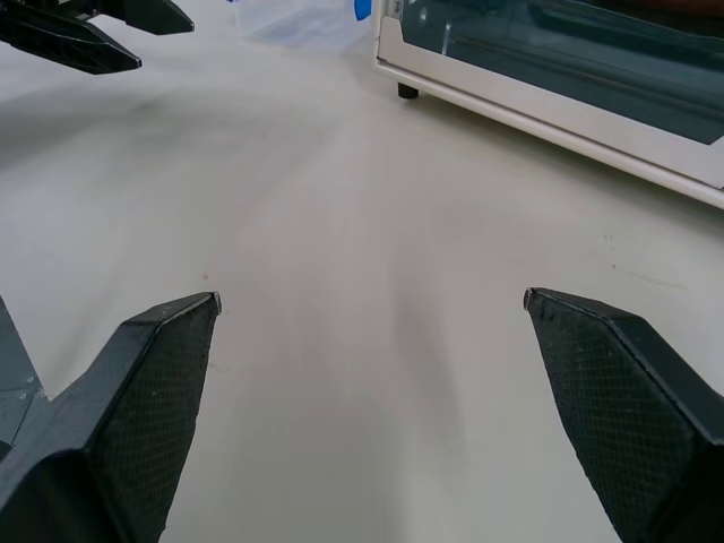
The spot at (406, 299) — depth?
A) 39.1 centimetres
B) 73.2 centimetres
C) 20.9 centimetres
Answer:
C
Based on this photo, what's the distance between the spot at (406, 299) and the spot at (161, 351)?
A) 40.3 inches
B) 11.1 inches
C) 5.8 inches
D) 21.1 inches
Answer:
C
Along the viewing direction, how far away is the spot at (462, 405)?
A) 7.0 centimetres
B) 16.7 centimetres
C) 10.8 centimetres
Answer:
B
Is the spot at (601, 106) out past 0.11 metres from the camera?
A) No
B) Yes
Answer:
B
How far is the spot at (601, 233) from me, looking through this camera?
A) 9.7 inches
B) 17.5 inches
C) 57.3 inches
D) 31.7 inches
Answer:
A
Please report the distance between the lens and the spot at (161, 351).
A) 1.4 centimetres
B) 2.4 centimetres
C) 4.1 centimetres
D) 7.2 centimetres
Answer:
D
